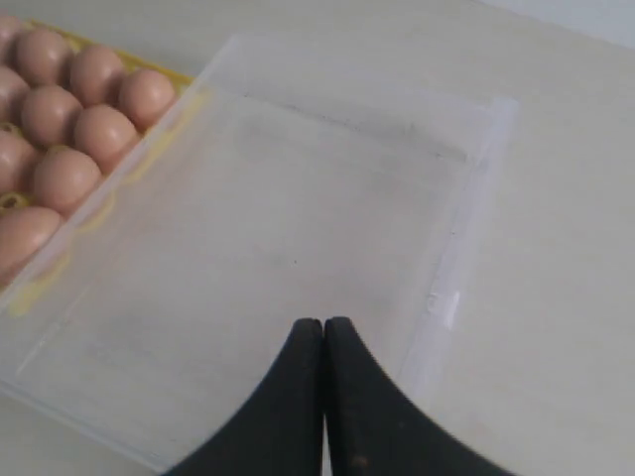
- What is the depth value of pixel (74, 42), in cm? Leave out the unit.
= 43.4
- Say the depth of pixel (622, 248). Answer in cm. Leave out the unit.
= 41.0
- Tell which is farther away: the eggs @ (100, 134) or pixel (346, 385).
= eggs @ (100, 134)
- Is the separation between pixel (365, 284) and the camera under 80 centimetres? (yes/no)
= Yes.
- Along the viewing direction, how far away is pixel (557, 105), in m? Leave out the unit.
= 0.500
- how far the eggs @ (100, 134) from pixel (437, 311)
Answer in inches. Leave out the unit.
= 10.1
